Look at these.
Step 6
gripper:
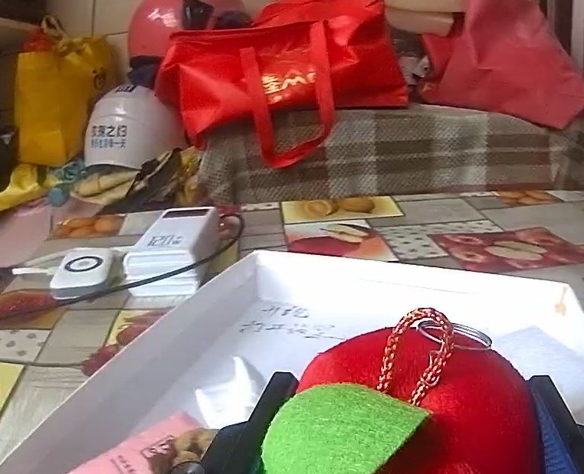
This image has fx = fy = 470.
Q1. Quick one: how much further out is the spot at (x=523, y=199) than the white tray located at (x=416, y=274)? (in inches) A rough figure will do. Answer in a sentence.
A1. From the camera, the spot at (x=523, y=199) is more distant than the white tray located at (x=416, y=274) by 12 inches.

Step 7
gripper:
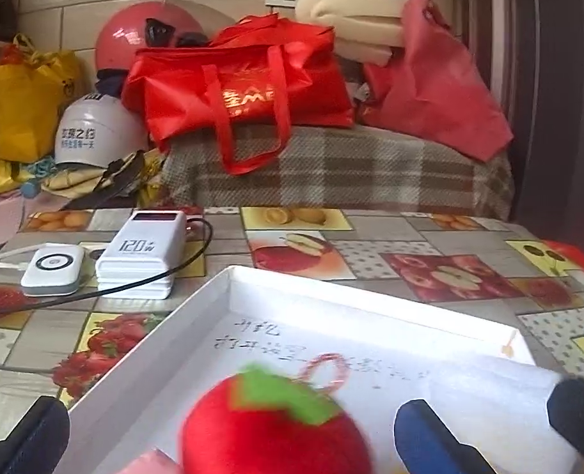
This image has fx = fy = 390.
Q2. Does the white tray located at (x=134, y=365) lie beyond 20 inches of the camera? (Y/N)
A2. N.

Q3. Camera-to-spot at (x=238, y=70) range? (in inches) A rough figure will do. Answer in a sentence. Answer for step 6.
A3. The picture puts the spot at (x=238, y=70) at a depth of 29 inches.

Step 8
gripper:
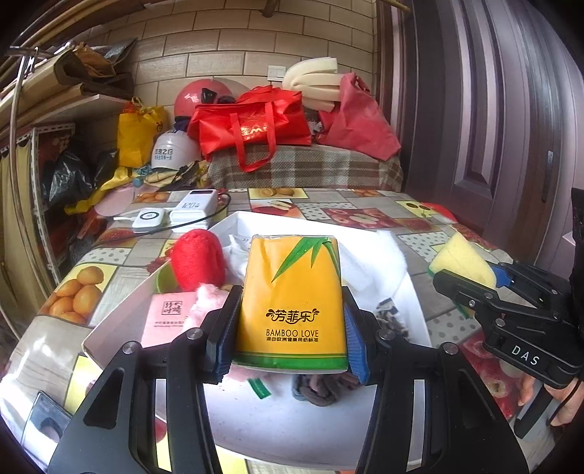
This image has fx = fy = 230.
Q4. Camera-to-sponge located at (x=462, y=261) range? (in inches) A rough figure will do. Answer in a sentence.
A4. Looking through the camera, the sponge located at (x=462, y=261) is about 5 inches away.

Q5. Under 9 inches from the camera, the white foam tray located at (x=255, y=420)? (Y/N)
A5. Y.

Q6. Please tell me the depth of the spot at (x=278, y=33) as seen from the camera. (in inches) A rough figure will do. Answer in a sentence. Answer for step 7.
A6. Seen from the camera, the spot at (x=278, y=33) lies at a depth of 27 inches.

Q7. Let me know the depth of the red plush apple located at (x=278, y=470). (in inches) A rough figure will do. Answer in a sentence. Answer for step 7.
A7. From the lens, the red plush apple located at (x=278, y=470) is about 4 inches away.

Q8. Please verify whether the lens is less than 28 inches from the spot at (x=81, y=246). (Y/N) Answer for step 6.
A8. Y.

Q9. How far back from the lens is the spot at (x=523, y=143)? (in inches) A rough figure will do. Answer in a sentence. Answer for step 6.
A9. The spot at (x=523, y=143) sits 30 inches from the camera.

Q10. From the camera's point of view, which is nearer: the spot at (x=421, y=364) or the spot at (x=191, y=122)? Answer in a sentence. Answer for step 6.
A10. Of the two, the spot at (x=421, y=364) and the spot at (x=191, y=122), the one nearest the camera is the spot at (x=421, y=364).

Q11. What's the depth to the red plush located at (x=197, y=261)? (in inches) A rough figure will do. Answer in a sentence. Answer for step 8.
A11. Measured from the camera, the red plush located at (x=197, y=261) is 8 inches away.

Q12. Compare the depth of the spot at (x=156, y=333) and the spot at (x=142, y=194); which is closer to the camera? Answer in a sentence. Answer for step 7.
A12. Looking at the spot at (x=156, y=333) and the spot at (x=142, y=194), the camera sits closer to the spot at (x=156, y=333).

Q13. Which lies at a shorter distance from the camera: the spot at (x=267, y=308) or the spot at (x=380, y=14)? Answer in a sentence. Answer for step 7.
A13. Measured from the camera, the closer of the spot at (x=267, y=308) and the spot at (x=380, y=14) is the spot at (x=267, y=308).

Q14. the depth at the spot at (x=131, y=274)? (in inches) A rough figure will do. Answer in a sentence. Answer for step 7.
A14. The spot at (x=131, y=274) appears at a camera distance of 13 inches.

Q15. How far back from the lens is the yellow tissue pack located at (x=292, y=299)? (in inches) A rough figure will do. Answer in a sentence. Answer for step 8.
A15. The picture puts the yellow tissue pack located at (x=292, y=299) at a depth of 4 inches.

